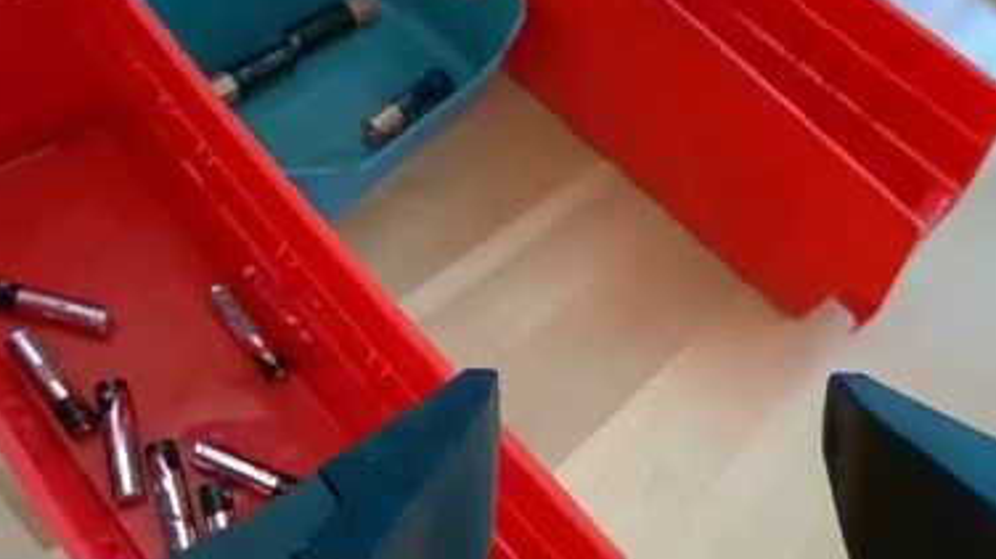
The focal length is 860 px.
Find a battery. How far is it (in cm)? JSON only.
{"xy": [78, 419], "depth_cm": 29.5}
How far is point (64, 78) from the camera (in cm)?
32.7
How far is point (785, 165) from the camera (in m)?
0.347
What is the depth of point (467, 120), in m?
0.409
